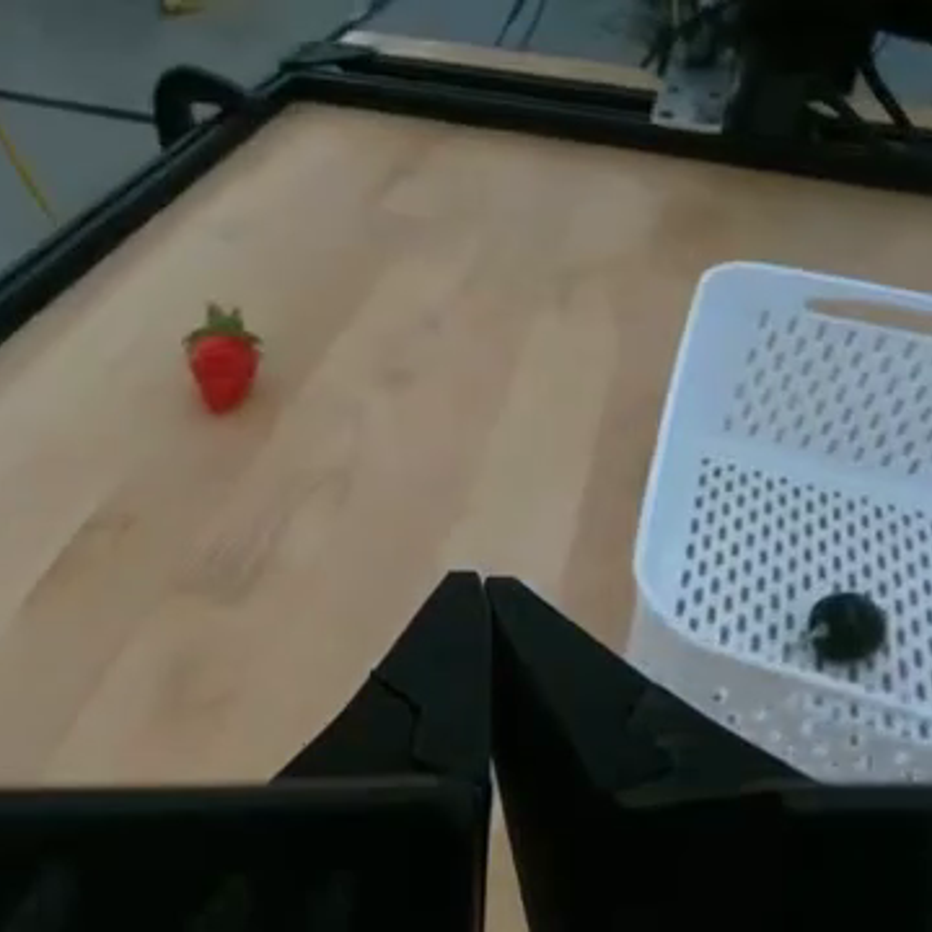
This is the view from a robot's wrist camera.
the red strawberry at column 221, row 348 broader than 1cm
yes

